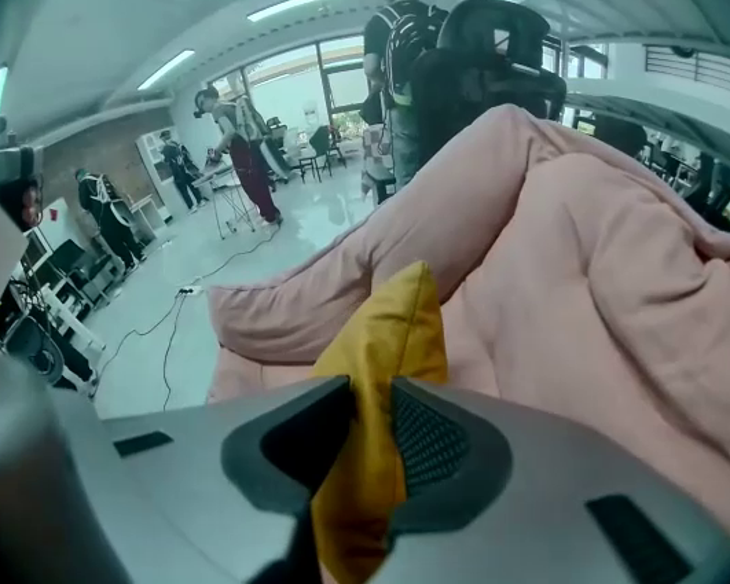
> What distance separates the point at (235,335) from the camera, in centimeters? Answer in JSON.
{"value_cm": 40.6}
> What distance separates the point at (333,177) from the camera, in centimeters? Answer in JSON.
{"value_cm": 293.8}
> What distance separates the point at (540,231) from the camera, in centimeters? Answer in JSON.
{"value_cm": 14.4}
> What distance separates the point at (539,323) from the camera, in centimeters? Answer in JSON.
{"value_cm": 13.5}
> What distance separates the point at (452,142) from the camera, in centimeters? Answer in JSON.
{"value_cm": 22.6}
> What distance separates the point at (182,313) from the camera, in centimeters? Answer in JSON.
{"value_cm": 124.6}
